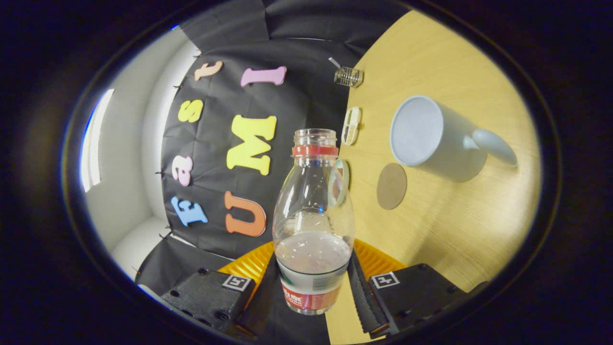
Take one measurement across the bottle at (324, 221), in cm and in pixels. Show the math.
True span: about 5.5 cm
Opposite edges: (273, 221), (354, 221)
Span in pixels = 354 - 273 = 81 px
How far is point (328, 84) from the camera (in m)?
0.705
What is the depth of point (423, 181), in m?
0.189
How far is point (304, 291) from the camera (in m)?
0.093
